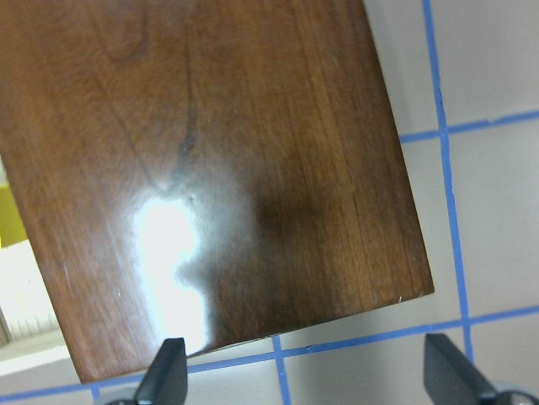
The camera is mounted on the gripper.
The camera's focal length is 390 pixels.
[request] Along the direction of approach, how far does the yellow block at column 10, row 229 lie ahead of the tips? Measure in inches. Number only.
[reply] 6.2
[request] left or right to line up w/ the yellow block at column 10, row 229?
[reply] left
